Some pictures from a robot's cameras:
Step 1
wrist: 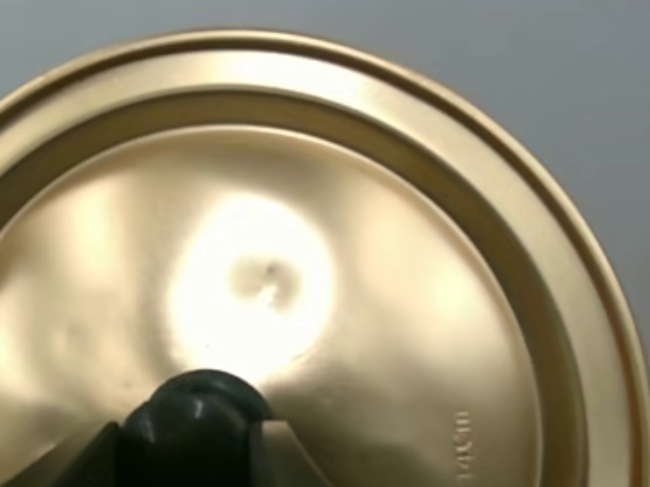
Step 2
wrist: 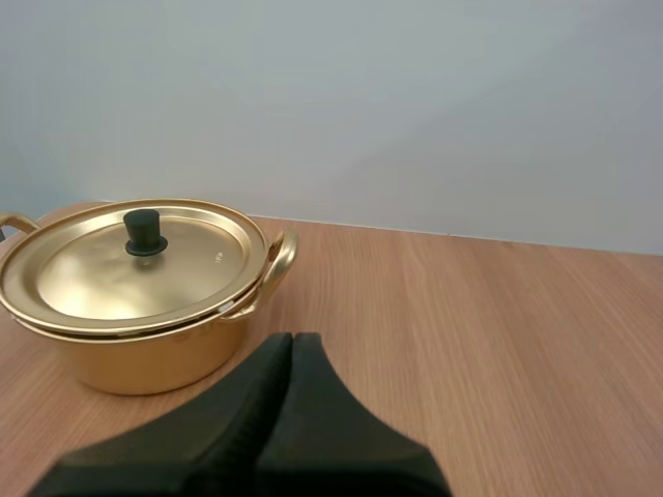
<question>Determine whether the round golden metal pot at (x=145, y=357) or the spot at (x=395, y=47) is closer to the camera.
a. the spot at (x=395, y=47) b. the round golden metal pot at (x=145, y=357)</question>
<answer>b</answer>
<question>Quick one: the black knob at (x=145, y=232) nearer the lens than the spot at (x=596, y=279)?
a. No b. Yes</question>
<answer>b</answer>
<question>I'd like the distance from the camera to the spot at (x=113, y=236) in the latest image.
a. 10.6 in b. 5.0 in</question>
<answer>a</answer>
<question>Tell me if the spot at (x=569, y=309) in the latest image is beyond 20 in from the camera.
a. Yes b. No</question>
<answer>b</answer>
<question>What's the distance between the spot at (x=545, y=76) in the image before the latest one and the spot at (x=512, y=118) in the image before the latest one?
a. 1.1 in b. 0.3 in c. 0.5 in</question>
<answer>a</answer>
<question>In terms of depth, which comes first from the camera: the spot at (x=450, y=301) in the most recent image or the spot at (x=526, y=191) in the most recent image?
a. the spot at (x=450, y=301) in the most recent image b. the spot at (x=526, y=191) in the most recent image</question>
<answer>a</answer>
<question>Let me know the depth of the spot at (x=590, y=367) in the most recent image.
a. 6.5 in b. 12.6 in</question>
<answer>b</answer>
